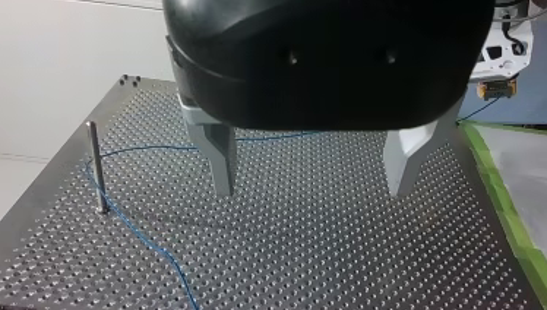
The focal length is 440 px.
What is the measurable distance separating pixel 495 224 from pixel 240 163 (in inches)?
18.19

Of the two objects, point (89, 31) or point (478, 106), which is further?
point (89, 31)

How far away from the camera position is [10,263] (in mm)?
590

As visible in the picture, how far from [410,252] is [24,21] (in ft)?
4.778

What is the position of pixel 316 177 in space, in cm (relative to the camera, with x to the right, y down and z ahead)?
(8.0, 4.2, 82.0)

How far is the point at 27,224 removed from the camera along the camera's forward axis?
2.139 feet

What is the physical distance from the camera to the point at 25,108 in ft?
5.543

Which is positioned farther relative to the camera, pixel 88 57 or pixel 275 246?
pixel 88 57

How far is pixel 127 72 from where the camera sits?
1.582 m

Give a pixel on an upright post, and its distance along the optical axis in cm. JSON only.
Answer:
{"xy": [97, 167], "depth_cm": 64.5}

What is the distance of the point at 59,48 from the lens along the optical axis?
1552mm

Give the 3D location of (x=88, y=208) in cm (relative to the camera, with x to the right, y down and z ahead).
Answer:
(-28.6, 8.3, 69.2)

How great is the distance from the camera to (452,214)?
30.48 inches

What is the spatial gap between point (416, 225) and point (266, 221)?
0.821 feet

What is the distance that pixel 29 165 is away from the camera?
5.904 feet

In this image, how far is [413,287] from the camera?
0.627 m

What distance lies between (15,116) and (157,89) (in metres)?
0.974
